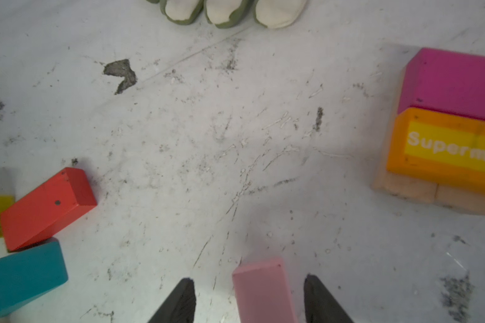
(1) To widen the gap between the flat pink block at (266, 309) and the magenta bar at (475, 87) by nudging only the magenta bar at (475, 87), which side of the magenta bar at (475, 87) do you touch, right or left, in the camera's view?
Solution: Left.
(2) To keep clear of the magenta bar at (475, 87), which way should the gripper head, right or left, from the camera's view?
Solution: Left.
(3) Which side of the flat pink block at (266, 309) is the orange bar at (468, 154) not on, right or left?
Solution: Left.
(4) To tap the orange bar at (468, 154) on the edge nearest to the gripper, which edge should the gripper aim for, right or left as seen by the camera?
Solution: Left.
